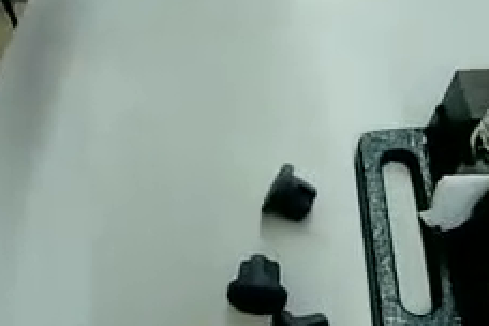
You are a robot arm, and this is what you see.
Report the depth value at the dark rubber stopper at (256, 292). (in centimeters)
13.0
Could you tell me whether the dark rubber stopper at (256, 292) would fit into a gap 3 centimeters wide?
Yes
